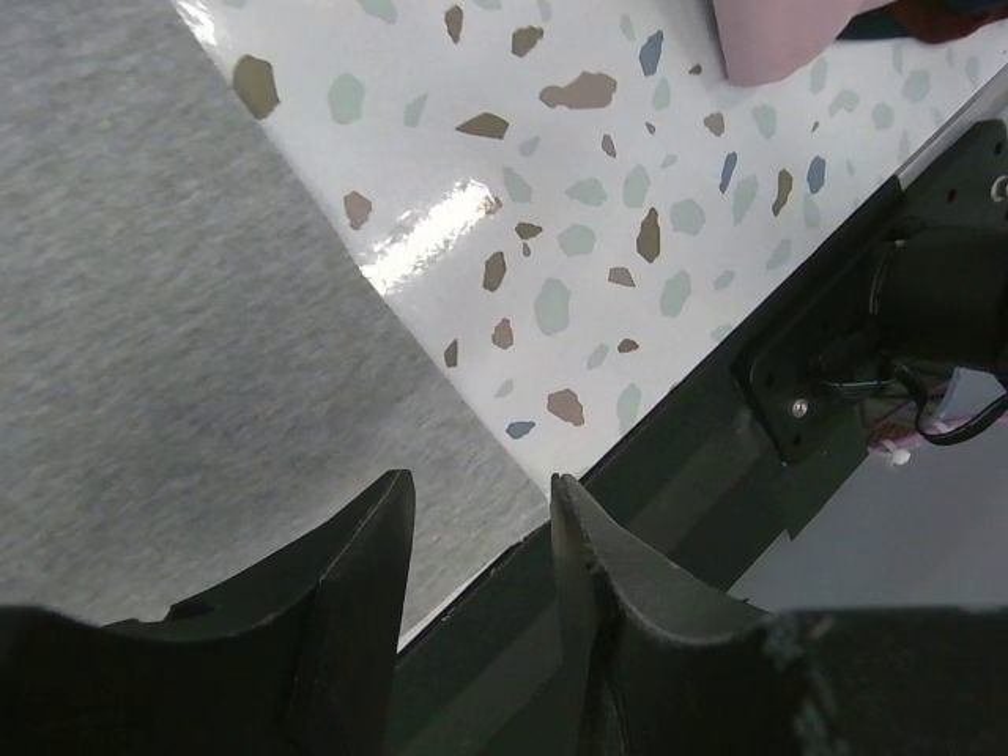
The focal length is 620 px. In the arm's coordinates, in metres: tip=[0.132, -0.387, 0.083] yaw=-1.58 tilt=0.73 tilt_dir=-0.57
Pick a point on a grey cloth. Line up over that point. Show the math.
Grey cloth: pixel (211, 381)
Going straight down, the gripper lands at: (397, 407)
Offset right in the picture ≈ -0.057 m
Offset up in the picture ≈ 0.014 m
Picture right, in the arm's axes = (cos(yaw), sin(yaw)) = (cos(-1.58), sin(-1.58)) = (-0.009, -1.000)
Picture up, in the arm's axes = (-sin(yaw), cos(yaw)) = (1.000, -0.009)
Move = offset right * picture right + offset up * picture up = -0.057 * (-0.009, -1.000) + 0.014 * (1.000, -0.009) = (0.015, 0.057) m
Target = tip + move = (0.132, -0.387) + (0.015, 0.057) = (0.147, -0.330) m
Length of the move = sqrt(0.015^2 + 0.057^2) = 0.059 m
Lined up before the move (within 0.02 m)? 0.059 >= 0.02, so no
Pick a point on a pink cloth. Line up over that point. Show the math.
Pink cloth: pixel (772, 38)
Going straight down, the gripper lands at: (397, 407)
Offset right in the picture ≈ 0.131 m
Offset up in the picture ≈ 0.127 m
Picture right, in the arm's axes = (cos(yaw), sin(yaw)) = (cos(-1.58), sin(-1.58)) = (-0.009, -1.000)
Picture up, in the arm's axes = (-sin(yaw), cos(yaw)) = (1.000, -0.009)
Move = offset right * picture right + offset up * picture up = 0.131 * (-0.009, -1.000) + 0.127 * (1.000, -0.009) = (0.126, -0.132) m
Target = tip + move = (0.132, -0.387) + (0.126, -0.132) = (0.258, -0.519) m
Length of the move = sqrt(0.126^2 + (-0.132)^2) = 0.182 m
Lined up before the move (within 0.02 m)? 0.182 >= 0.02, so no
